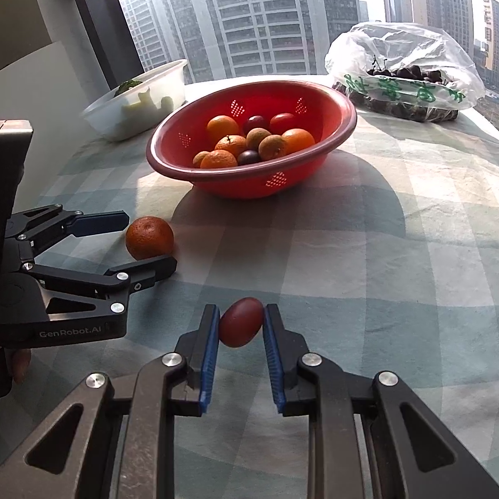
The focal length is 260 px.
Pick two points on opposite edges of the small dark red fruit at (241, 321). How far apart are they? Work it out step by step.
Actual size ~ 1.9 cm
Edges: (228, 308), (255, 335)
Size in pixels = sqrt((255 - 228)**2 + (335 - 308)**2) = 38 px
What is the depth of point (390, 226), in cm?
16.8
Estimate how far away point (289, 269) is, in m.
0.165
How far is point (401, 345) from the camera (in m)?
0.115
